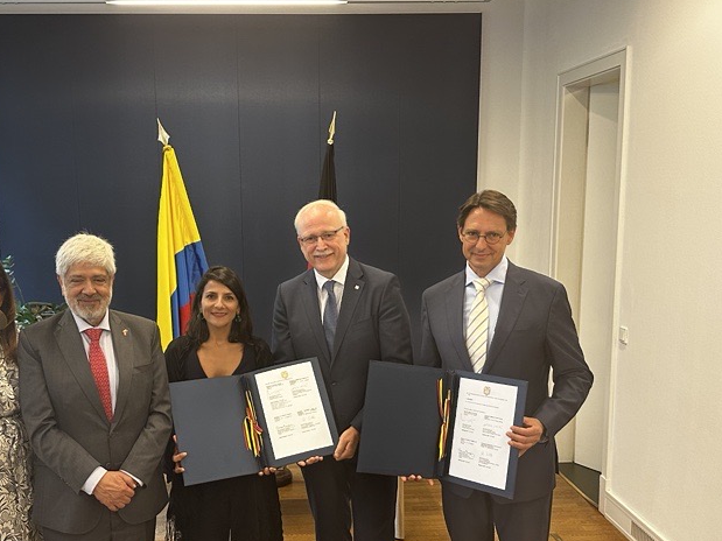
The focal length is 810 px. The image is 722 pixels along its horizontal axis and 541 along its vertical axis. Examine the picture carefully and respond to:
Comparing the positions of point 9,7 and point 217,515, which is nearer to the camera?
point 217,515

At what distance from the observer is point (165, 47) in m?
5.59

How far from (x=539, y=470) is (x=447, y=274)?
3321 millimetres

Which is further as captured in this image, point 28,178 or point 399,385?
point 28,178

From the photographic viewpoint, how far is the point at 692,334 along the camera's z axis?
3.58 meters

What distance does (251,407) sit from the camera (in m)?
2.51

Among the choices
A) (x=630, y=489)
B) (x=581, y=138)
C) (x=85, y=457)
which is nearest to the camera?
(x=85, y=457)

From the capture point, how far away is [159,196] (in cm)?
563

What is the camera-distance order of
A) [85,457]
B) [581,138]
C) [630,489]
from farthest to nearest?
1. [581,138]
2. [630,489]
3. [85,457]

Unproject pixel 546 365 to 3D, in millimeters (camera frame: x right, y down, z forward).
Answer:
(578, 301, 2578)

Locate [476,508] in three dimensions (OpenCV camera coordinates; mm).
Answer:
(368, 763, 2579)

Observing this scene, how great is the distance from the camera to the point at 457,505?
260 centimetres

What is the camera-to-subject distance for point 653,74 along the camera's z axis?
402 centimetres

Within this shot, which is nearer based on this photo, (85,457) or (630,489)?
(85,457)

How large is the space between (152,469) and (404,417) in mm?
790

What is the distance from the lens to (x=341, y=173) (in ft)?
18.9

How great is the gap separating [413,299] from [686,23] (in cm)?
266

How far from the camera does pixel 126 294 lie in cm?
565

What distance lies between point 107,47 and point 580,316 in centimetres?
360

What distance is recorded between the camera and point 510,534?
254 cm

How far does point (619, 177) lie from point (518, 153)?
159 centimetres

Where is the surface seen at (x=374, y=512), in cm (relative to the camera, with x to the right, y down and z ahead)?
(5, 82, 271)

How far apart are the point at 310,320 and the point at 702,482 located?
1919 mm
